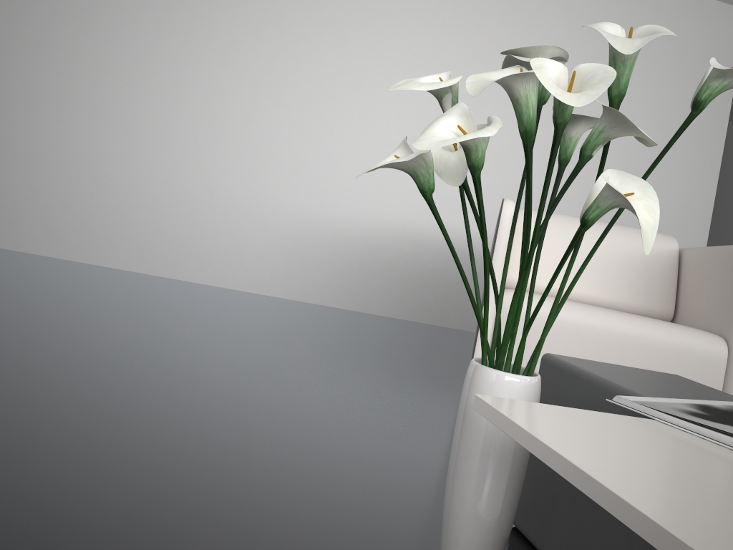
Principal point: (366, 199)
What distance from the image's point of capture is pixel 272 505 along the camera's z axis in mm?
1025

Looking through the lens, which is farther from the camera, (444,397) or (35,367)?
(444,397)

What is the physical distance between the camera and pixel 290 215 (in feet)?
12.0

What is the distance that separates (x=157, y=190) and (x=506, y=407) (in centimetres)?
315

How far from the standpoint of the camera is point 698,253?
2.23m

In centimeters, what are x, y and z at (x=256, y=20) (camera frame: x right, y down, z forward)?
(-63, -103, 363)

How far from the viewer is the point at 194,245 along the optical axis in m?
3.55

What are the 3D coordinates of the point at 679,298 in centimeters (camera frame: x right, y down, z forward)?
(117, 37, 235)

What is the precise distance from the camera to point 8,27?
335cm

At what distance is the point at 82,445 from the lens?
3.62 ft

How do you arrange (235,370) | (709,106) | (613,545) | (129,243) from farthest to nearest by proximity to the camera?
1. (709,106)
2. (129,243)
3. (235,370)
4. (613,545)

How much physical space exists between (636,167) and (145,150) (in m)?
3.08

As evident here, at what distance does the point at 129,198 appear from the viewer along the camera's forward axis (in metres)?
3.47

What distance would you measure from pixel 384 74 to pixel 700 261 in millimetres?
2146

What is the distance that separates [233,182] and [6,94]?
1.27 meters

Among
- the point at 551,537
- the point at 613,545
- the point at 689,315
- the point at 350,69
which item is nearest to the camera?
the point at 613,545

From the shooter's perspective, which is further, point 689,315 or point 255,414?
point 689,315

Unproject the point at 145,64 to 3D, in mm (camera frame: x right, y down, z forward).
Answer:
(-1226, -746, 3498)

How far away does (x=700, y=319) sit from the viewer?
2078mm

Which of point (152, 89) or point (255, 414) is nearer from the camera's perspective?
point (255, 414)

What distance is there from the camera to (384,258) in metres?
3.78

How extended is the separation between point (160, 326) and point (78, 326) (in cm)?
31

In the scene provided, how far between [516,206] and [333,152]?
2.80 m
